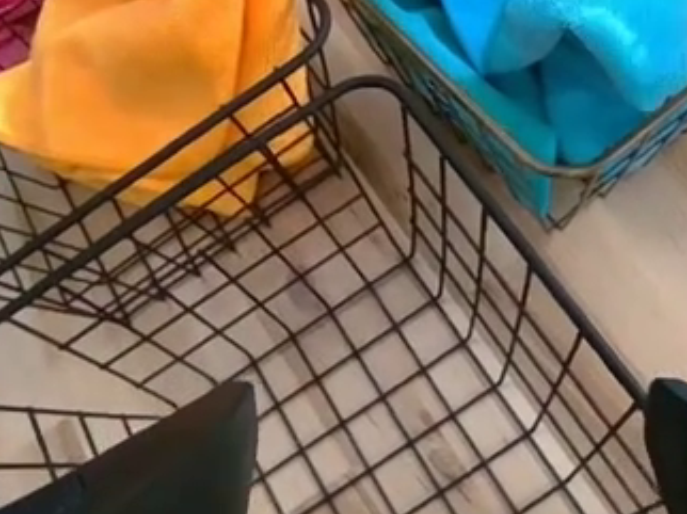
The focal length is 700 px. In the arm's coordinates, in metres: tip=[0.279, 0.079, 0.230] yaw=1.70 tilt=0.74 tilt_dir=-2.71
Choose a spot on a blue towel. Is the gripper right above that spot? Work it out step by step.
Blue towel: at (574, 5)
Where the gripper would land: (544, 497)
Offset right in the image ≈ 0.031 m
Offset up in the image ≈ 0.185 m
Image right, in the arm's axes = (cos(yaw), sin(yaw)) = (cos(1.70), sin(1.70)) = (-0.129, 0.992)
Image up, in the arm's axes = (-sin(yaw), cos(yaw)) = (-0.992, -0.129)
Move = offset right × image right + offset up × image up = 0.031 × (-0.129, 0.992) + 0.185 × (-0.992, -0.129) = (-0.188, 0.007) m
New position = tip + move = (0.279, 0.079) + (-0.188, 0.007) = (0.091, 0.086) m
Distance to move = √((-0.188)² + 0.007²) = 0.188 m
Lined up (within 0.02 m)? 0.188 ≥ 0.02, so no
